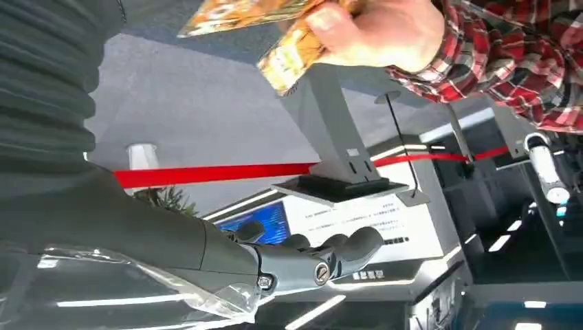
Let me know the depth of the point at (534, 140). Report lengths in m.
Maybe 1.510 meters.

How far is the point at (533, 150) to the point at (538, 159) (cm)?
5.2 centimeters or so.

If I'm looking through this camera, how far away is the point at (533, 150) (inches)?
Depth: 58.4 inches.

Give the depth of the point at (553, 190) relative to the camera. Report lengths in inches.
Roughly 57.0 inches from the viewpoint.

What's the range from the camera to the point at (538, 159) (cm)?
Roughly 147.3 centimeters from the viewpoint.

